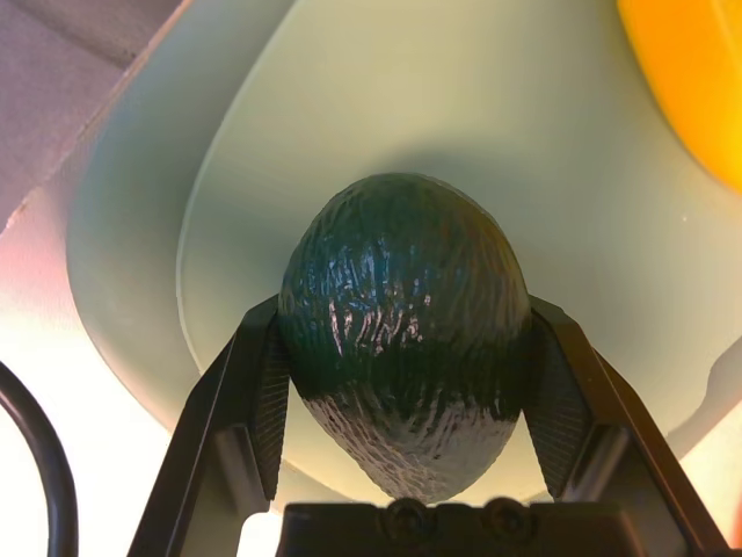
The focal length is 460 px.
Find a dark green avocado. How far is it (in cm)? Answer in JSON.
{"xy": [406, 310], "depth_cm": 9.1}
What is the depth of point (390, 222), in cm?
9.4
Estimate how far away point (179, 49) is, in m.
0.127
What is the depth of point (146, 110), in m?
0.130
